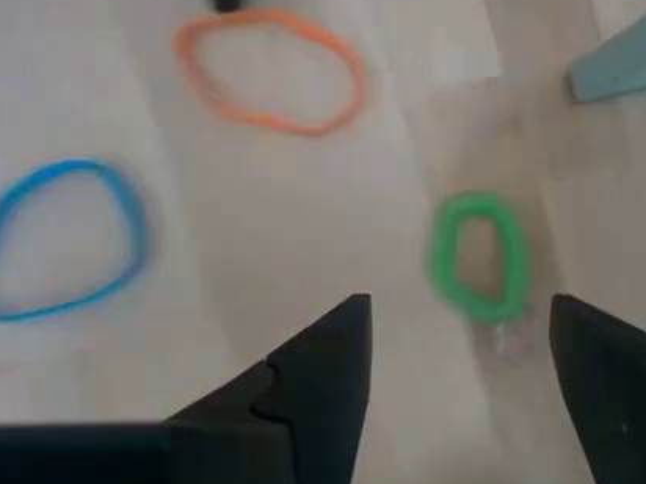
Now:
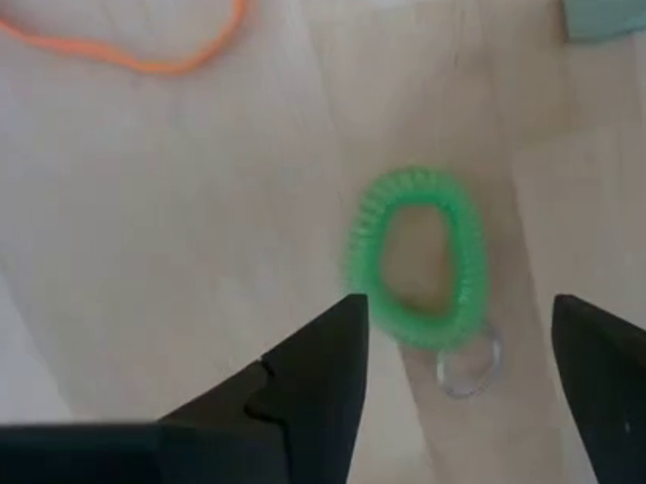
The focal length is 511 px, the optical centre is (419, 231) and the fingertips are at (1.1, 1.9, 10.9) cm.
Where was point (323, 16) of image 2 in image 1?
[408, 95]
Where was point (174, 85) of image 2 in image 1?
[315, 142]
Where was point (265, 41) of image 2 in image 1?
[373, 114]
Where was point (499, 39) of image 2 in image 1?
[525, 106]
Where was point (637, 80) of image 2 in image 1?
[627, 130]
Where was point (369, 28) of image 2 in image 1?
[438, 102]
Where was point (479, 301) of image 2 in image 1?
[522, 290]
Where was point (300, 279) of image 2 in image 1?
[394, 273]
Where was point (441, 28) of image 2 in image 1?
[485, 101]
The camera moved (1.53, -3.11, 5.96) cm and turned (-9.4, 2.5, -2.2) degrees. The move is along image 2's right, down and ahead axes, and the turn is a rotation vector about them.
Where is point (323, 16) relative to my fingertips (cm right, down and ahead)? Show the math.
In image 1: (408, 95)
Lens distortion: small
Without the rotation = (408, 95) rotated by (9.4, -2.5, 2.2) degrees = (392, -1)
Disparity in x = 392 - 323 = 69 px
Pixels from centre = 392 - 419 = -27 px
Depth = (focal length * move right - pixels from centre * move ahead) / disparity = (511 * 1.53 - (-27) * 5.96) / 69 = (781.83 - (-160.92)) / 69 = 942.75 / 69 = 13.7 cm
Right of the camera = (x - centre x) * depth / focal length = (323 - 419) * 13.7 / 511 = -2.6 cm
Down from the camera = (y - centre y) * depth / focal length = (16 - 231) * 13.7 / 511 = -5.8 cm
Offset = (right, down, depth) - fingertips = (-2.6, -5.8, 13.7) - (1.1, 1.9, 10.9) = (-3.7, -7.7, 2.8) cm
Between the fingers? no
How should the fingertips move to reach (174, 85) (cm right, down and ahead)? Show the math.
In image 1: (315, 142)
Lens distortion: small
Without the rotation = (315, 142) rotated by (9.4, -2.5, 2.2) degrees = (292, 46)
Disparity in x = 292 - 174 = 118 px
Pixels from centre = 292 - 419 = -127 px
Depth = (focal length * move right - pixels from centre * move ahead) / disparity = (511 * 1.53 - (-127) * 5.96) / 118 = (781.83 - (-756.92)) / 118 = 1538.75 / 118 = 13.0 cm
Right of the camera = (x - centre x) * depth / focal length = (174 - 419) * 13.0 / 511 = -6.2 cm
Down from the camera = (y - centre y) * depth / focal length = (85 - 231) * 13.0 / 511 = -3.7 cm
Offset = (right, down, depth) - fingertips = (-6.2, -3.7, 13.0) - (1.1, 1.9, 10.9) = (-7.3, -5.6, 2.1) cm
Between the fingers? no
